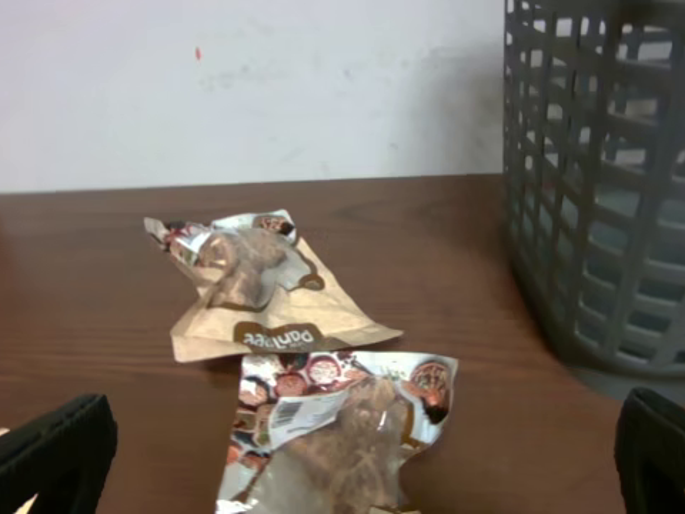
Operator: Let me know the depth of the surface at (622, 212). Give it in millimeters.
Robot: 225 millimeters
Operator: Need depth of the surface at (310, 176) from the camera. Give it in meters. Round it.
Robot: 0.63 meters
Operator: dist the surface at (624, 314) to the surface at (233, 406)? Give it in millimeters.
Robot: 241 millimeters
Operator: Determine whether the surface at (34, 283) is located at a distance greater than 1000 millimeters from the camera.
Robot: No
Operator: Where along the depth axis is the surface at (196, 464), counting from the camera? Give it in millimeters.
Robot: 273 millimeters
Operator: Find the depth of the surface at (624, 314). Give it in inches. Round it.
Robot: 10 inches
